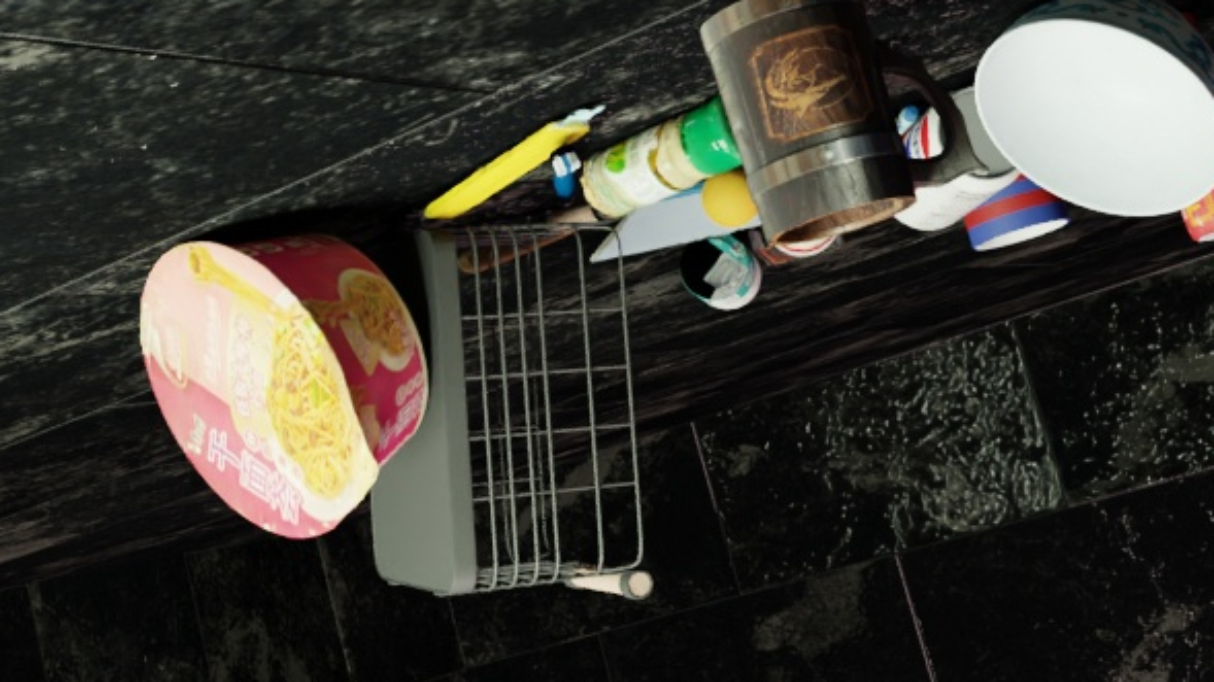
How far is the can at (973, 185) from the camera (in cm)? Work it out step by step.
Opposite edges: (895, 217), (995, 144)
Actual span ≈ 8.2 cm
Span in pixels = sqrt((995 - 895)^2 + (217 - 144)^2) = 124 px
Focal length ≈ 1890 px
Distance = focal length * actual span / span in pixels = 1890 * 8.2 / 124 = 125.0 cm
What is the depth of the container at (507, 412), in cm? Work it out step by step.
Opposite edges: (502, 226), (502, 592)
Actual span ≈ 22.2 cm
Span in pixels = 592 - 226 = 366 px
Distance = focal length * actual span / span in pixels = 1890 * 22.2 / 366 = 114.6 cm
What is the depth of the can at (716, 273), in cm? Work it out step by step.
Opposite edges: (680, 272), (763, 272)
Actual span ≈ 6.7 cm
Span in pixels = 763 - 680 = 83 px
Distance = focal length * actual span / span in pixels = 1890 * 6.7 / 83 = 152.6 cm
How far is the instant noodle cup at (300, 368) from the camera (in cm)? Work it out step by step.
Opposite edges: (297, 236), (297, 539)
Actual span ≈ 17.2 cm
Span in pixels = 539 - 236 = 303 px
Distance = focal length * actual span / span in pixels = 1890 * 17.2 / 303 = 107.3 cm
